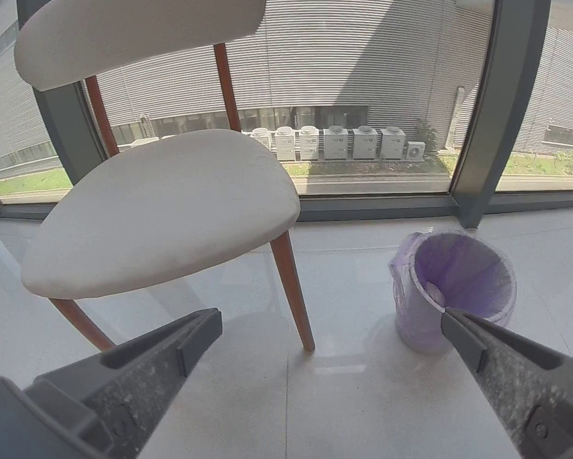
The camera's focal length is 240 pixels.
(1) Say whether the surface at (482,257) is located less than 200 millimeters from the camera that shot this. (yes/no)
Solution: no
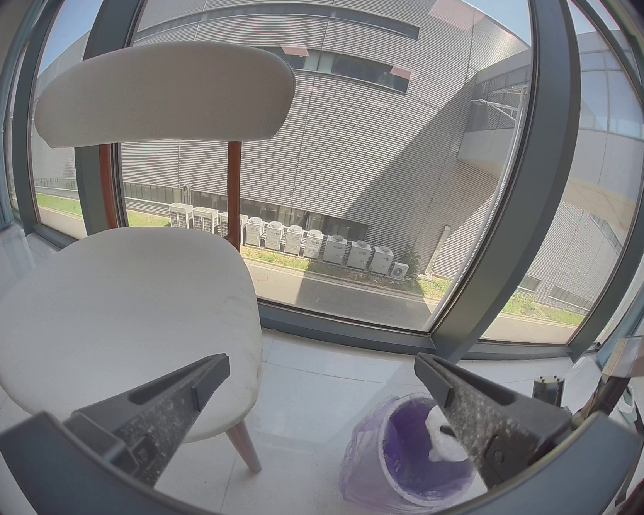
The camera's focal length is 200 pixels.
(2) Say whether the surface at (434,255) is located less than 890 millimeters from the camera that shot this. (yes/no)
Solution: yes
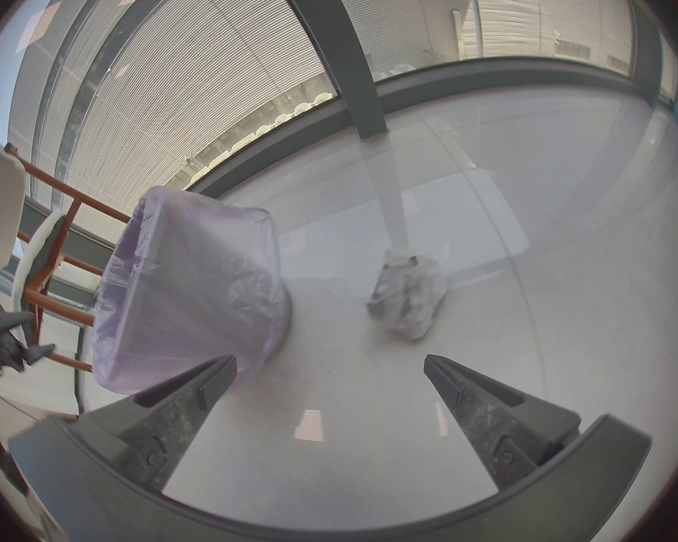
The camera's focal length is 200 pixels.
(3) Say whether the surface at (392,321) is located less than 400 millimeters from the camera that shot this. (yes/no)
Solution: yes
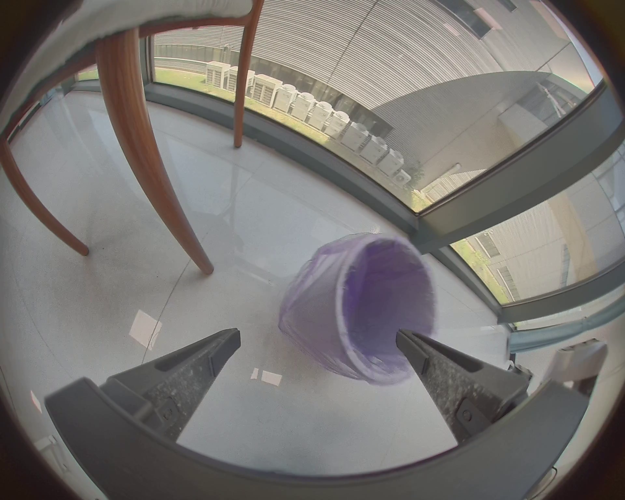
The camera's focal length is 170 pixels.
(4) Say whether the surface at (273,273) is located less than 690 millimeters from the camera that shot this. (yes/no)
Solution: yes
